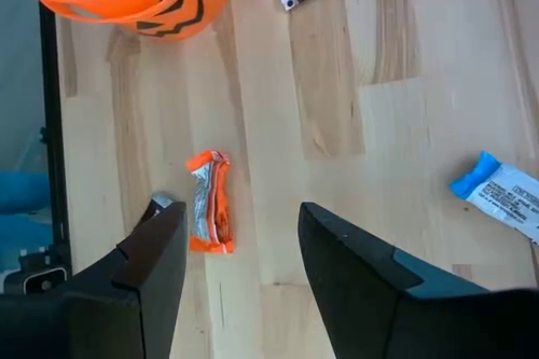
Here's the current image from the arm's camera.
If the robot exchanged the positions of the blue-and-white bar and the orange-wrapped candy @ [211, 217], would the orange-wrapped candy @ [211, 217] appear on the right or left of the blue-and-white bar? right
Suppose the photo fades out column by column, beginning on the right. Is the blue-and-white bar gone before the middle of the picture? yes
